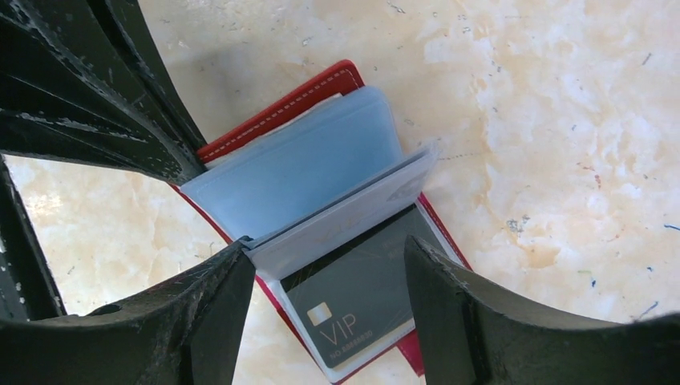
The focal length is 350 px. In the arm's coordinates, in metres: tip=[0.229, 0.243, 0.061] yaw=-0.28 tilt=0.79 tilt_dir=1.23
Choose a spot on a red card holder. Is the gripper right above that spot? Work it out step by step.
Red card holder: at (338, 80)
Going straight down, the gripper lands at: (330, 239)
Error right in the image: about 0.003 m
Error up in the image: about 0.066 m
Image right, in the arm's axes = (cos(yaw), sin(yaw)) = (cos(-0.28), sin(-0.28)) = (0.961, -0.276)
Image up, in the arm's axes = (-sin(yaw), cos(yaw)) = (0.276, 0.961)
Move = error right * image right + error up * image up = 0.003 * (0.961, -0.276) + 0.066 * (0.276, 0.961) = (0.021, 0.063) m
Goal = tip + move = (0.229, 0.243) + (0.021, 0.063) = (0.250, 0.306) m
Length of the move = sqrt(0.021^2 + 0.063^2) = 0.066 m
Lined up (within 0.02 m)? 0.066 >= 0.02, so no
